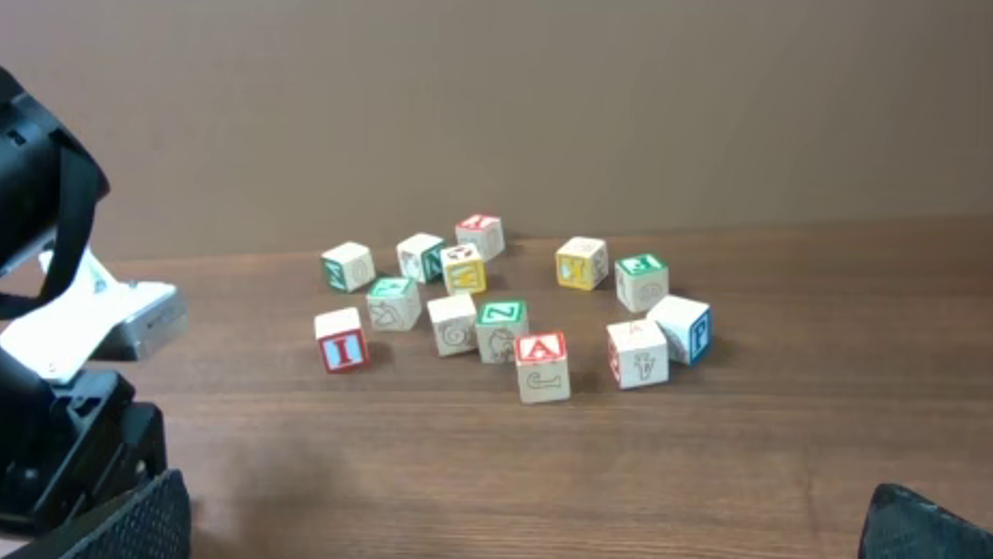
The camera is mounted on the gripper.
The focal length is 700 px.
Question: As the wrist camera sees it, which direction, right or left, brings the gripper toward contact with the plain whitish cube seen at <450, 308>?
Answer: left

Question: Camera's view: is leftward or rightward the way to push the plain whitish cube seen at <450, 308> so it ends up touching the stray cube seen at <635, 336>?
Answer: rightward

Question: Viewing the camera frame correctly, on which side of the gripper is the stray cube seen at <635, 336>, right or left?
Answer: right

